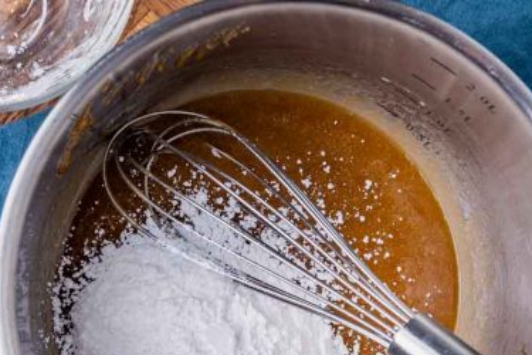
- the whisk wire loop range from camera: 57.0cm
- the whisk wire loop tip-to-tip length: 16.0cm
